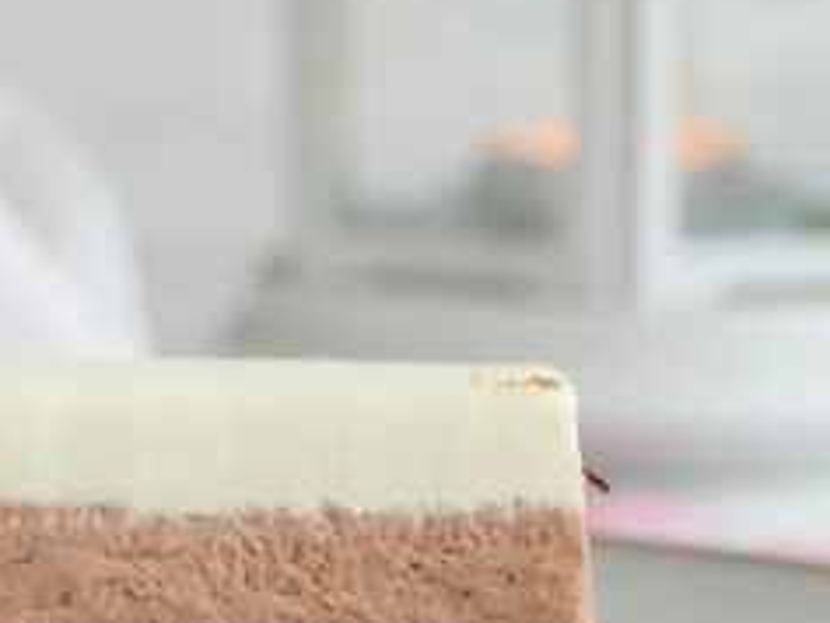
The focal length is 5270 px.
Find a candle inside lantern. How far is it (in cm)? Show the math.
Location: (555, 155)
Edge pixels: (474, 176), (793, 197)
Size in pixels = √((793 - 474)² + (197 - 176)²) = 320 px
True size ≈ 4.1 cm
Distance from the camera = focal length × true size / size in pixels = 5270 × 4.1 / 320 = 67.5 cm
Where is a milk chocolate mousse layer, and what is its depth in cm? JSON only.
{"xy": [12, 561], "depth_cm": 43.6}
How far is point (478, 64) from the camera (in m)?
0.690
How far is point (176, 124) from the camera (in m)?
0.856
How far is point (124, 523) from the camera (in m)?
0.436
